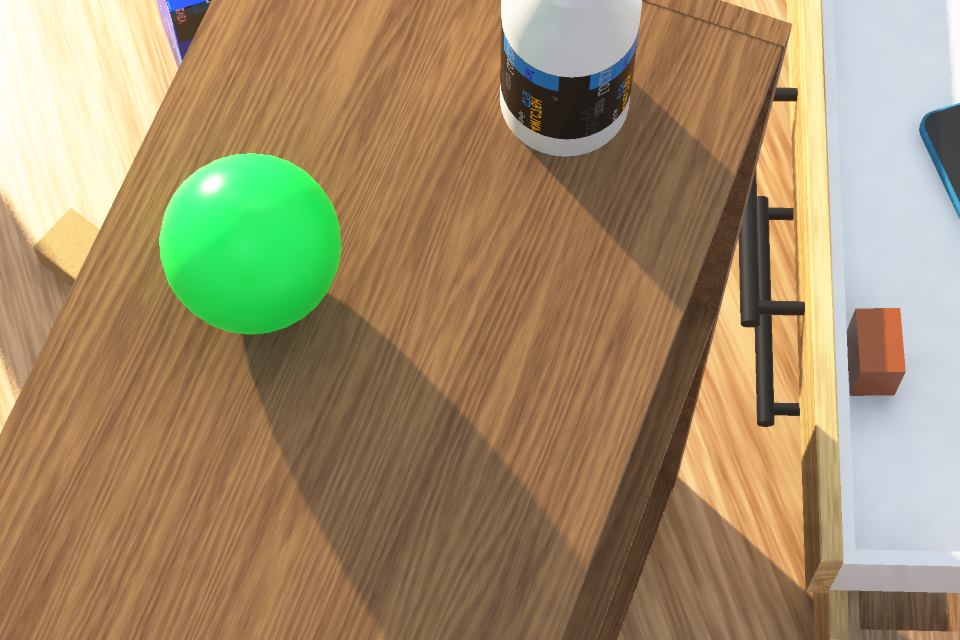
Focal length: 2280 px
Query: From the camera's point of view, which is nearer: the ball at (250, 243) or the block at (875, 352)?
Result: ball
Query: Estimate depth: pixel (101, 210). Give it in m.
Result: 1.52
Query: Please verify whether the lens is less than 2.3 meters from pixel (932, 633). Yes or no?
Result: Yes
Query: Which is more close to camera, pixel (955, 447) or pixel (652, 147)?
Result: pixel (652, 147)
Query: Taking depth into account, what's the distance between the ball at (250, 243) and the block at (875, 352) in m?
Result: 0.53
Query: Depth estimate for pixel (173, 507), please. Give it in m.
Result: 0.84
